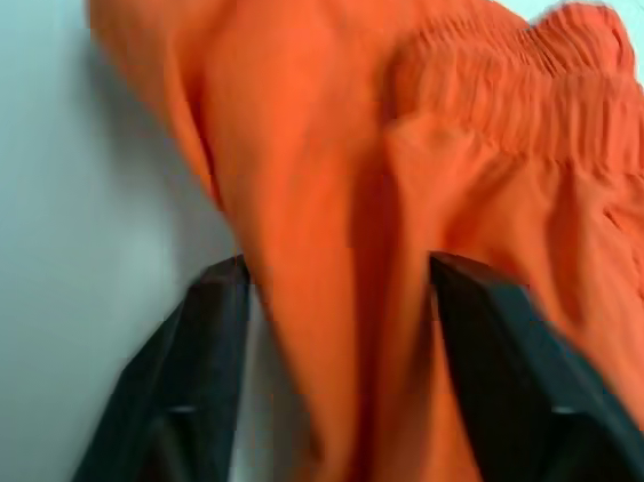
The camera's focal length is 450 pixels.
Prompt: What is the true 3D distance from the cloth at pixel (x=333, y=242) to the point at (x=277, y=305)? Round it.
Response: 2 cm

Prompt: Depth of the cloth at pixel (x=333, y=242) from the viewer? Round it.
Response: 9 cm

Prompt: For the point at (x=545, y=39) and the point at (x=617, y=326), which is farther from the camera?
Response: the point at (x=545, y=39)

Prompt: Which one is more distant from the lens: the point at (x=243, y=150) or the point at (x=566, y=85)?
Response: the point at (x=566, y=85)

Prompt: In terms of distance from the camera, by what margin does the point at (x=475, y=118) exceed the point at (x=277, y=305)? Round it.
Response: 3 cm

